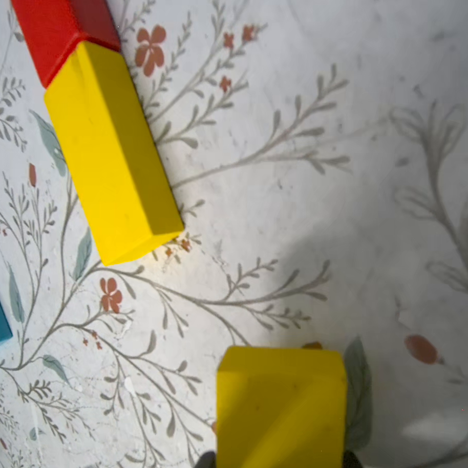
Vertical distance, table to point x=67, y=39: 0.6 inches
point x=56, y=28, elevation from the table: 0.6 inches
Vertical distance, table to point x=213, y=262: 0.0 inches
